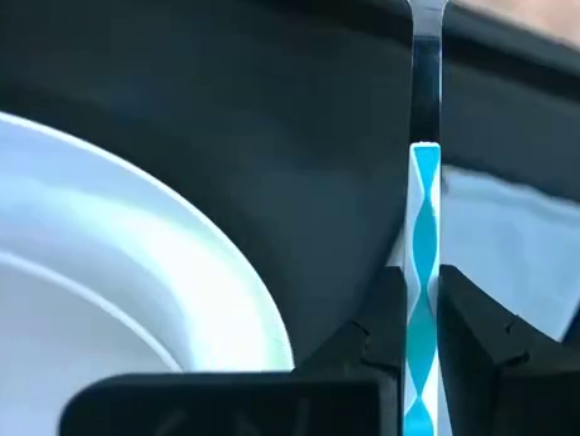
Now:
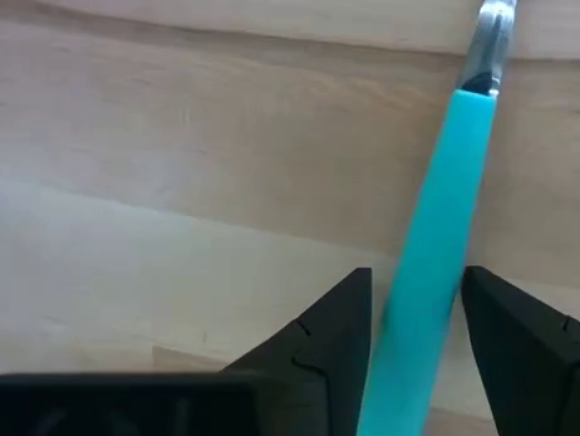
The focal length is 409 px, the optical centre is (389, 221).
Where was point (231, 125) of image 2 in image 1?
out of view
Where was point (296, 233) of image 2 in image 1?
out of view
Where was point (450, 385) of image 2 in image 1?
out of view
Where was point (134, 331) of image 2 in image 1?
out of view
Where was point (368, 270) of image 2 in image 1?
on the gripper
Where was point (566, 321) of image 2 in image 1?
on the gripper
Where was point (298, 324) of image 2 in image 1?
on the gripper
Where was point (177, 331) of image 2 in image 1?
out of view
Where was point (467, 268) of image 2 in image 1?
on the gripper
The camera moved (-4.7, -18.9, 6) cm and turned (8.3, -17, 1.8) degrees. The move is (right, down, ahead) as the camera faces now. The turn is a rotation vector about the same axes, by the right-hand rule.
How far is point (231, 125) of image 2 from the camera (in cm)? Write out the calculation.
In image 1: out of view, so can't triangulate
Depth ≈ 10.3 cm
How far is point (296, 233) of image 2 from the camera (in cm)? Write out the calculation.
In image 1: out of view, so can't triangulate
Depth ≈ 10.7 cm
